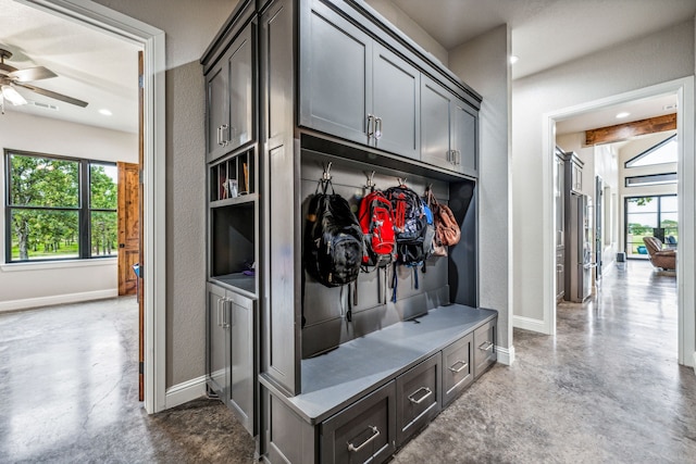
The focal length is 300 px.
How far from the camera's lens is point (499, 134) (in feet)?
8.98

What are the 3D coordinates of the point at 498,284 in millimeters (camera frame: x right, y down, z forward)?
(1367, 474, 2732)

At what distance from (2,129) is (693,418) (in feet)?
26.5

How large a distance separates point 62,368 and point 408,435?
2.93 m

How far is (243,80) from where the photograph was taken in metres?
1.72

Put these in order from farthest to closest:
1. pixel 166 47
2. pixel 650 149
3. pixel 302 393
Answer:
pixel 650 149, pixel 166 47, pixel 302 393

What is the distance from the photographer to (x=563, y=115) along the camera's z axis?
3.43m

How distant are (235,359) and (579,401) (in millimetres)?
2355

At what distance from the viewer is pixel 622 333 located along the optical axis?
11.3 ft

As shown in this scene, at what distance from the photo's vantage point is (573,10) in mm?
2656

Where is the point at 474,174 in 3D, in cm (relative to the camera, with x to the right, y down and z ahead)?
(117, -53, 278)

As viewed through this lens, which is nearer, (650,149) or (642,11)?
(642,11)

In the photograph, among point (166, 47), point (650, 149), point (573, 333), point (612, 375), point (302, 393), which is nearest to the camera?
point (302, 393)

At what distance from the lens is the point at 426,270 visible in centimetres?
275

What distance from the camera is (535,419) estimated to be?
1.91m

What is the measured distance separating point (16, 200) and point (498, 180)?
21.9 feet

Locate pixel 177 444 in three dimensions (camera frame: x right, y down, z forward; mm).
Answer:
(-951, 1191, 1682)

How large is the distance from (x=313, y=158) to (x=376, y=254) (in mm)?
759

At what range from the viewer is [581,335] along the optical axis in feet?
11.2

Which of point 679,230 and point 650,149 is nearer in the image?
point 679,230

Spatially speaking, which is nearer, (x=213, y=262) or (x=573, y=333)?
(x=213, y=262)

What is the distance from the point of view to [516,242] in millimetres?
3727

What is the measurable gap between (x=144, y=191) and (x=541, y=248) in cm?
393
